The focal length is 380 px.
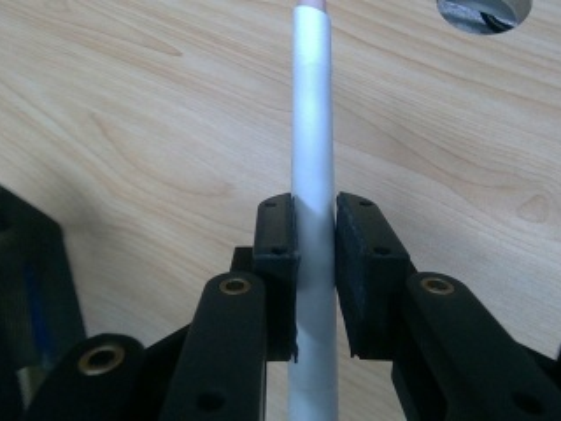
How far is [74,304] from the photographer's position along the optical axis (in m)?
0.178

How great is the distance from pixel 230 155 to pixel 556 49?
17.8 cm

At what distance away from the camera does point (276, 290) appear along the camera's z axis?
0.078m

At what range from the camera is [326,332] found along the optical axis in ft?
0.304

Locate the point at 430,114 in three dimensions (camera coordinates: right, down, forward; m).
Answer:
(0.076, -0.048, 0.193)

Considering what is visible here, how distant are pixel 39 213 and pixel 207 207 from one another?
78 millimetres

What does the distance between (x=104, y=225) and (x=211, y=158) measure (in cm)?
6.4

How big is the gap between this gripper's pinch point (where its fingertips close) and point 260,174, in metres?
0.086

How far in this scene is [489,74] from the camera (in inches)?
7.76

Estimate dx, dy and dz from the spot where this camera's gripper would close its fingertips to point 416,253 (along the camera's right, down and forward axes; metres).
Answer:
(0.053, 0.013, 0.059)

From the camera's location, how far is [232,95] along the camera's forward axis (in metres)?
0.211

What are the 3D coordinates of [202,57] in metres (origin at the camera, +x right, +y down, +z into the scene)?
(-0.046, -0.090, 0.222)

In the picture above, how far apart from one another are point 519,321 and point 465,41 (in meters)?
0.145

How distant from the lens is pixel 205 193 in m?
0.193

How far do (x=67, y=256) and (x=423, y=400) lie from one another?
18.2 centimetres

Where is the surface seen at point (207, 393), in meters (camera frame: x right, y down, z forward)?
(-0.009, 0.024, 0.049)

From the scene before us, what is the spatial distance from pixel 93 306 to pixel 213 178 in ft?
0.276

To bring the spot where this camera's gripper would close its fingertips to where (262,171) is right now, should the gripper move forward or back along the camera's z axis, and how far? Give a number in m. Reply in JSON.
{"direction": "forward", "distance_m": 0.081}

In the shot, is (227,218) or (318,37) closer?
(318,37)

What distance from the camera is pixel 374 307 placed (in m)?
0.077

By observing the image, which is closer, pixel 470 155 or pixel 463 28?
pixel 470 155

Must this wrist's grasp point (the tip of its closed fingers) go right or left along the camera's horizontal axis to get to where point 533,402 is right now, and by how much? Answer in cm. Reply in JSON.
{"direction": "right", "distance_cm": 2.4}

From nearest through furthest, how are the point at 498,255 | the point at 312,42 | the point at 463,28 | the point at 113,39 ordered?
the point at 312,42, the point at 498,255, the point at 463,28, the point at 113,39

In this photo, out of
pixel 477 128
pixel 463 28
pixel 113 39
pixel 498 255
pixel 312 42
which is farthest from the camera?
pixel 113 39

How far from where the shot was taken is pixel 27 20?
0.249 meters

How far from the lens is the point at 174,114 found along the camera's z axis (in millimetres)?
211
